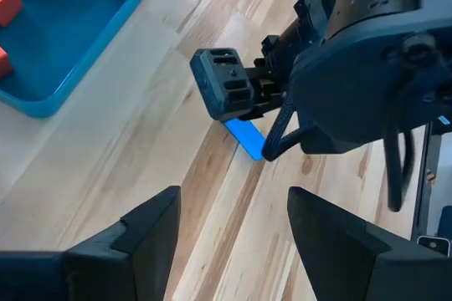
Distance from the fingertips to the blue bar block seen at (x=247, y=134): twenty-three centimetres.
